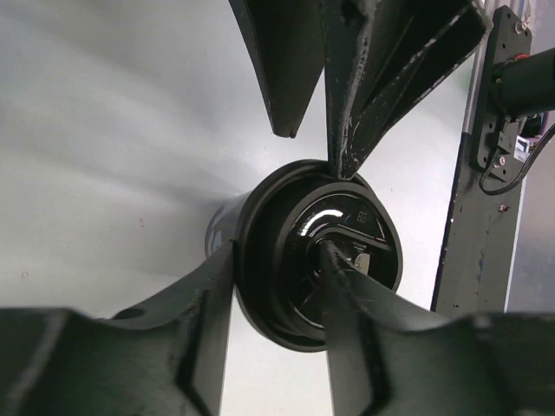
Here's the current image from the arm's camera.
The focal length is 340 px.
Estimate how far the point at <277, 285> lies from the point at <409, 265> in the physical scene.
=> about 22.7 cm
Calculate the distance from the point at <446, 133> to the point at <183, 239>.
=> about 28.9 cm
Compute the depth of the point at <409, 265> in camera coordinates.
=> about 32.6 cm
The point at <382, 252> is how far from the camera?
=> about 16.3 cm
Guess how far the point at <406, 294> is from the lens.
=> about 32.3 cm
